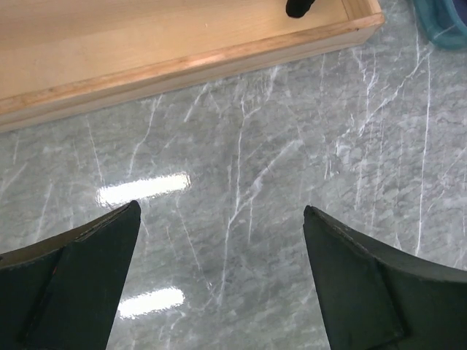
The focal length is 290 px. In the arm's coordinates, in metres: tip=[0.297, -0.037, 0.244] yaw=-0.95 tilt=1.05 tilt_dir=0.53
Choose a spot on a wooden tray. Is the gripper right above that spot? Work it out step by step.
Wooden tray: pixel (76, 56)
Spot straight below the gripper: (201, 218)
Offset right in the picture: about -0.172 m
Offset up in the picture: about 0.209 m
Picture right, in the arm's axes = (cos(yaw), sin(yaw)) = (cos(-0.95), sin(-0.95)) = (0.582, -0.813)
Picture up, in the arm's axes = (-sin(yaw), cos(yaw)) = (0.813, 0.582)
Move = offset right * picture right + offset up * picture up = -0.172 * (0.582, -0.813) + 0.209 * (0.813, 0.582) = (0.070, 0.261) m
Goal = tip + move = (0.297, -0.037) + (0.070, 0.261) = (0.367, 0.224) m
Distance to move = sqrt(0.070^2 + 0.261^2) = 0.270 m
Lined up (within 0.02 m)? 0.270 >= 0.02, so no
